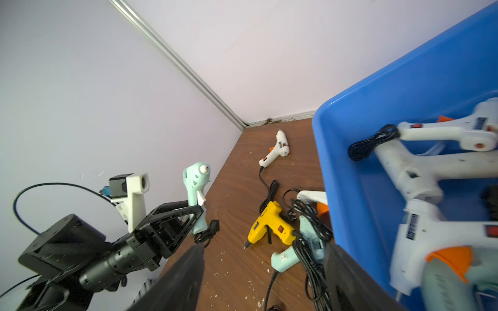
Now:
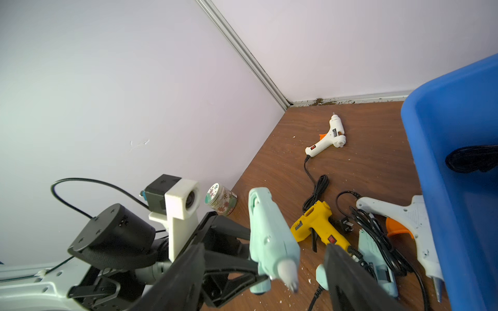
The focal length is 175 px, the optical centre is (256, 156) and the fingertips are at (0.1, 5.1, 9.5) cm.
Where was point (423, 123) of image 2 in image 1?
[324, 129]
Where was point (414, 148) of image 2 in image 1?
[318, 147]
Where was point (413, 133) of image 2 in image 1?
[318, 138]
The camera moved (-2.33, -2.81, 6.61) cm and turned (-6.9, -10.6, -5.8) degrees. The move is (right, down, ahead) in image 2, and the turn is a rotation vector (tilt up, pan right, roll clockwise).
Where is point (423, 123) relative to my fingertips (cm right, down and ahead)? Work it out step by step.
In image 1: (324, 129)
Lens distortion: small
Corrected for the turn = (324, 129) rotated by (6.9, 10.6, 5.8) degrees = (371, 113)
Shift in x = 371 - 423 = -52 px
Pixels from centre = 371 - 256 = 115 px
Depth = (focal length * move right - pixels from centre * move ahead) / shift = (175 * (-2.33) - 115 * 6.61) / (-52) = (-407.75 - 760.15) / (-52) = -1167.9 / (-52) = 22.5 cm
Right of the camera ≈ 21.5 cm
Down from the camera ≈ -3.9 cm
From the fingertips = (right, down, depth) - fingertips = (21.5, -3.9, 22.5) - (0.1, 5.1, 9.5) = (21.4, -9.0, 13.0) cm
Between the fingers? no
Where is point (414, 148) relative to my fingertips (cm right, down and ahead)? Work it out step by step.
In image 1: (318, 147)
Lens distortion: small
Corrected for the turn = (318, 147) rotated by (6.9, 10.6, 5.8) degrees = (360, 133)
Shift in x = 360 - 414 = -54 px
Pixels from centre = 360 - 256 = 104 px
Depth = (focal length * move right - pixels from centre * move ahead) / shift = (175 * (-2.33) - 104 * 6.61) / (-54) = (-407.75 - 687.44) / (-54) = -1095.19 / (-54) = 20.3 cm
Right of the camera = (x - centre x) * depth / focal length = (414 - 256) * 20.3 / 175 = 18.3 cm
Down from the camera = (y - centre y) * depth / focal length = (148 - 156) * 20.3 / 175 = -0.9 cm
From the fingertips = (right, down, depth) - fingertips = (18.3, -0.9, 20.3) - (0.1, 5.1, 9.5) = (18.2, -6.0, 10.8) cm
Between the fingers? no
